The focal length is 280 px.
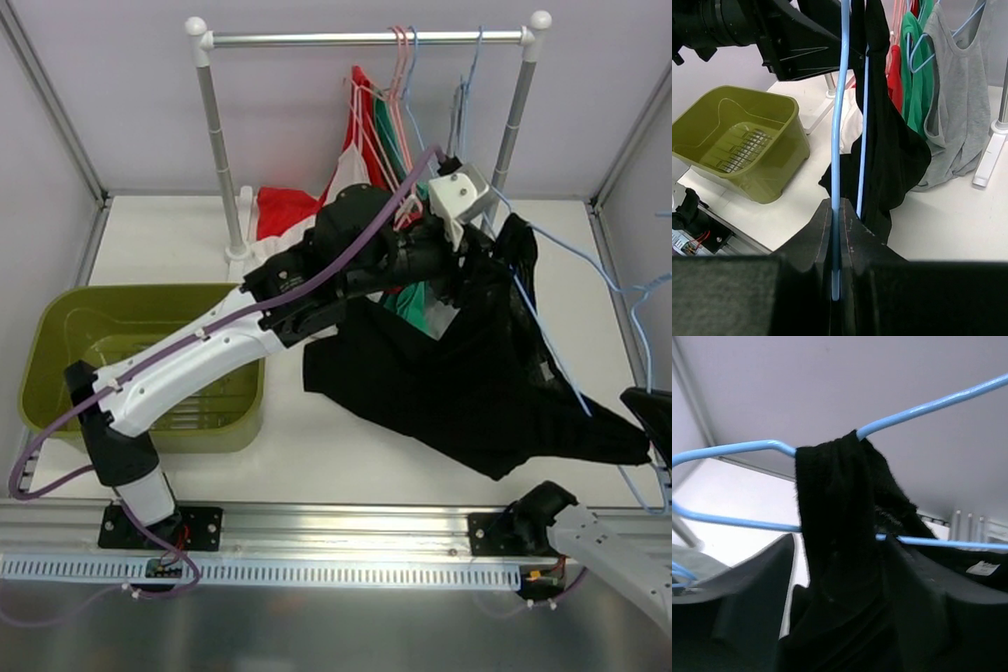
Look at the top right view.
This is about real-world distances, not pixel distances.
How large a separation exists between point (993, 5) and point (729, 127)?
32.04 inches

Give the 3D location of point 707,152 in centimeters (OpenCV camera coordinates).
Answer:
(-43.3, -5.0, 91.7)

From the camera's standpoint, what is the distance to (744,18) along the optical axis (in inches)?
10.57

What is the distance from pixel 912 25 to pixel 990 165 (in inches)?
14.58

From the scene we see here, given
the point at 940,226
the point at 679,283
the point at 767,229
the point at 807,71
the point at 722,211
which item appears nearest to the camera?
the point at 679,283

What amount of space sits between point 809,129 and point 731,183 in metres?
0.31

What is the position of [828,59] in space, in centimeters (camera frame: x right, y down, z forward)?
(-1.1, -10.6, 27.3)

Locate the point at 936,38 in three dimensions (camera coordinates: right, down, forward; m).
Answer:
(0.157, -0.210, 0.458)

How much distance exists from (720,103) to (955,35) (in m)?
0.71

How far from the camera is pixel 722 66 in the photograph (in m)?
1.00

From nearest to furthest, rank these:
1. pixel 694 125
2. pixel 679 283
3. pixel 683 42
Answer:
pixel 679 283 < pixel 683 42 < pixel 694 125

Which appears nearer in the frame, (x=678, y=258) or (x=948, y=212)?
(x=678, y=258)

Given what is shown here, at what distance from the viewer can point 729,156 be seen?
0.89m

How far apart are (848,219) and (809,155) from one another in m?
0.72

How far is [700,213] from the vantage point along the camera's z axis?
71.0cm

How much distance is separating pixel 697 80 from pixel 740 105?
17.9 centimetres

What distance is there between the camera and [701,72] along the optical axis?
0.94m

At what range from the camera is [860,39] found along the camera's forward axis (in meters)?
0.25

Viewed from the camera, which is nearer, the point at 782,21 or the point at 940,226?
the point at 782,21

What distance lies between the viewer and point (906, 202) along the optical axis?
66.0cm

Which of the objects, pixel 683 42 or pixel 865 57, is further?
pixel 683 42

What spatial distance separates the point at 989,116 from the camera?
2.137ft

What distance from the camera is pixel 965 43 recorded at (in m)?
0.57
